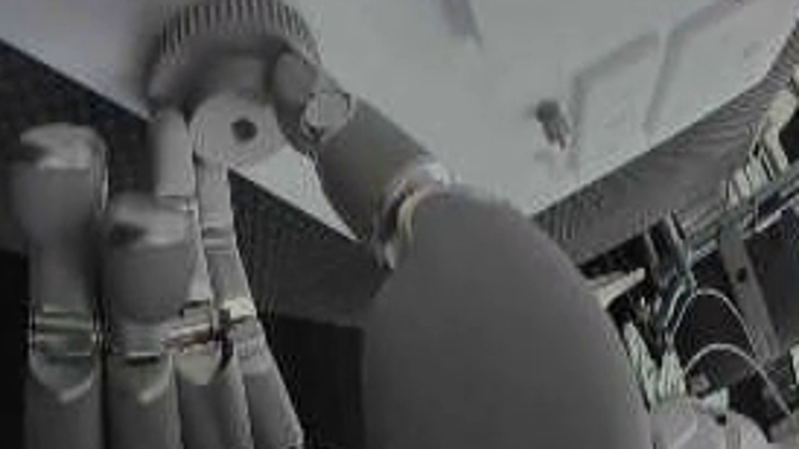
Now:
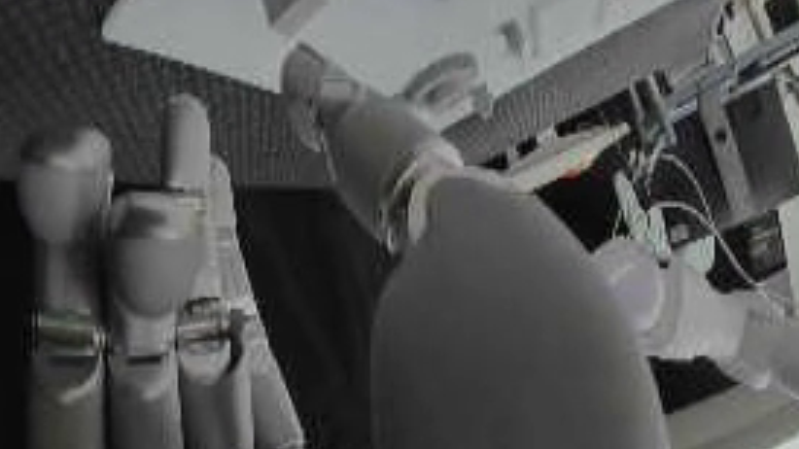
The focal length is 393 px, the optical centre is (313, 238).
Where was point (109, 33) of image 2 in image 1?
out of view
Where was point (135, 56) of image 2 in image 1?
out of view
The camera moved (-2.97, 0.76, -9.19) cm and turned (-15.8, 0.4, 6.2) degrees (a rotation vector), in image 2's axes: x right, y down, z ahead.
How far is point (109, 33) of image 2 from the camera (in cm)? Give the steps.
In image 1: out of view, so can't triangulate
Depth by eye ≈ 14.4 cm
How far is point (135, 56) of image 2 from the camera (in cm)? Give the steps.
In image 1: out of view, so can't triangulate
Depth by eye ≈ 16.9 cm
